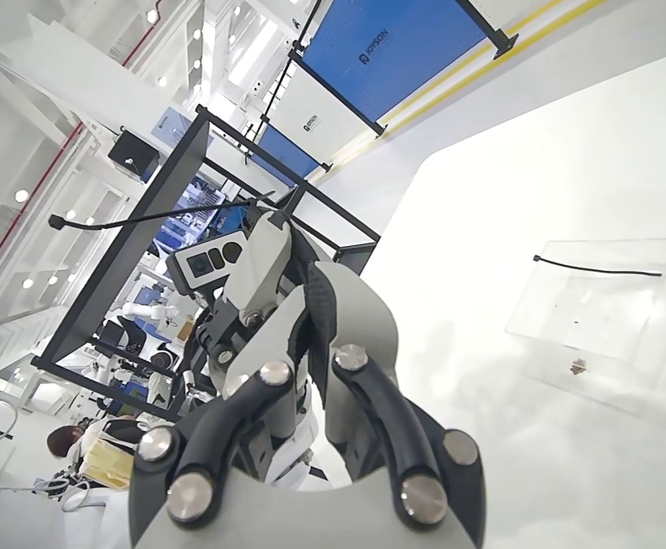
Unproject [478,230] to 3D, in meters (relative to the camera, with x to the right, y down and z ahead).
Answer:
(0.195, -0.058, 0.427)

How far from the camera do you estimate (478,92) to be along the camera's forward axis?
2085mm

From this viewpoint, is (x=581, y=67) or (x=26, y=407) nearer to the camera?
(x=581, y=67)

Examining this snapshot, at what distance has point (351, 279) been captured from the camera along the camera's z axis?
0.340ft

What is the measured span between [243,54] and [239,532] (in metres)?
5.385

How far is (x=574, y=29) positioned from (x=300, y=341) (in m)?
2.401

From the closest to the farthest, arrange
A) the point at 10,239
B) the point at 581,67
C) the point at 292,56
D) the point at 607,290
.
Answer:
the point at 607,290
the point at 581,67
the point at 292,56
the point at 10,239

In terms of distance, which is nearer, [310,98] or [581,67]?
[581,67]

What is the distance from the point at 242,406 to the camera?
7.4 centimetres

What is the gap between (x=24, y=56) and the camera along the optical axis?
1953mm

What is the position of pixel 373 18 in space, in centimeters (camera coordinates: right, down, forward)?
(30.2, -193.3, 222.7)

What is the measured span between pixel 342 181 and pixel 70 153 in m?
3.025

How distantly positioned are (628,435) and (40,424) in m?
5.283

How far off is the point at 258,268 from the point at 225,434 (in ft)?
0.257

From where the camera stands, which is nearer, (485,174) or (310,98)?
(485,174)

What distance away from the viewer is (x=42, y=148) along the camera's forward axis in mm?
3039

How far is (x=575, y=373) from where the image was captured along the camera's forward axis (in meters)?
0.251

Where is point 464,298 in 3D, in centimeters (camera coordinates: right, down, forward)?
(15.8, 2.9, 38.6)

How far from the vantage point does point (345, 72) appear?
2762 mm

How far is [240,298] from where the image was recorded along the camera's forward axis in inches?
5.60

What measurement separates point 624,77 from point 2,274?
4.881 meters

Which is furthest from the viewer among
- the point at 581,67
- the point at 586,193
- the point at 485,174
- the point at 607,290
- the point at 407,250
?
the point at 581,67

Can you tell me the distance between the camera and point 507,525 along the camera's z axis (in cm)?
23.6
